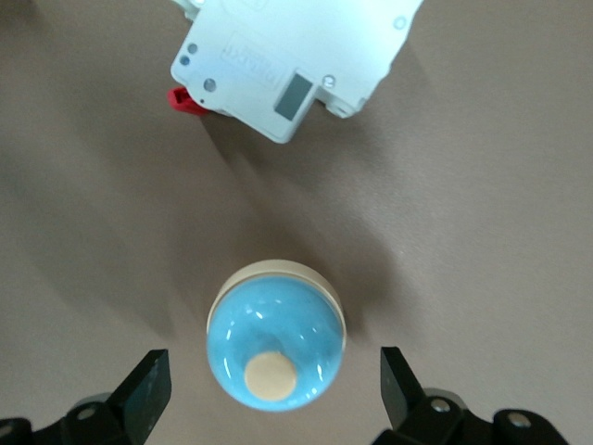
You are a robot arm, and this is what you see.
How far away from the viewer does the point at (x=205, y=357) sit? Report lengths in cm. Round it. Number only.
18

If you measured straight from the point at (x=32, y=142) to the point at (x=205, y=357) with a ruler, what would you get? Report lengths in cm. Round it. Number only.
13

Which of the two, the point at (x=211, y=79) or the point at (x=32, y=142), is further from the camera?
point at (x=32, y=142)

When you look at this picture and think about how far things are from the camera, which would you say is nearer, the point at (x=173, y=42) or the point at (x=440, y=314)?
point at (x=173, y=42)

